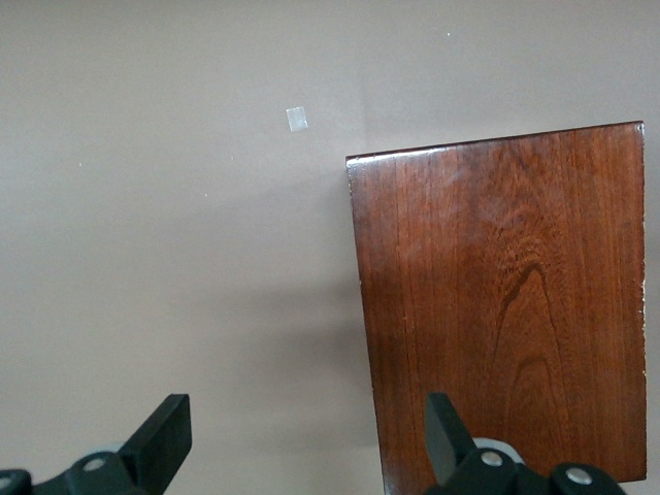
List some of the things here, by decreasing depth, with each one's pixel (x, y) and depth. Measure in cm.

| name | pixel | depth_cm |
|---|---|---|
| clear tape piece | [296, 117] | 54.1 |
| brown wooden box | [503, 277] | 35.9 |

